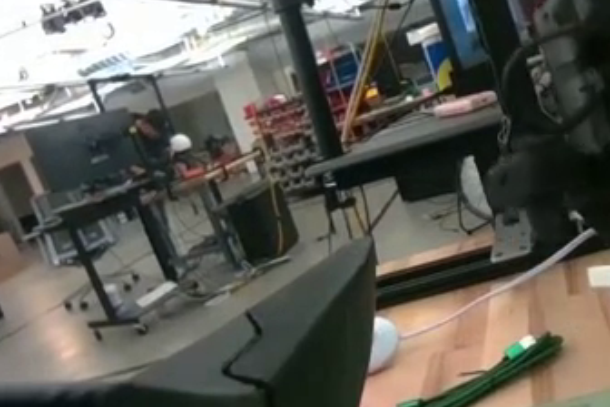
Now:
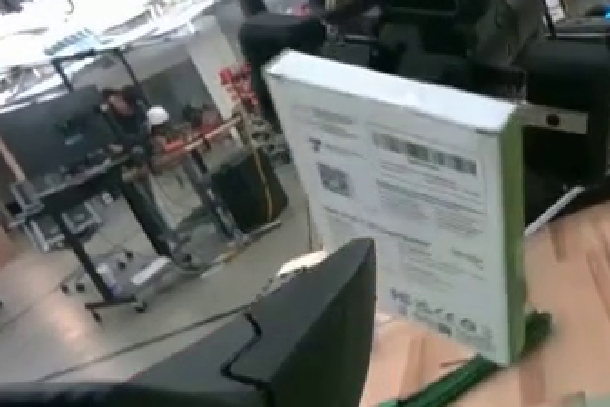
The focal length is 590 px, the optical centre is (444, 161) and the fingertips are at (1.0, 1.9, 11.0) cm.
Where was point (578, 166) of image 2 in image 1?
[591, 200]
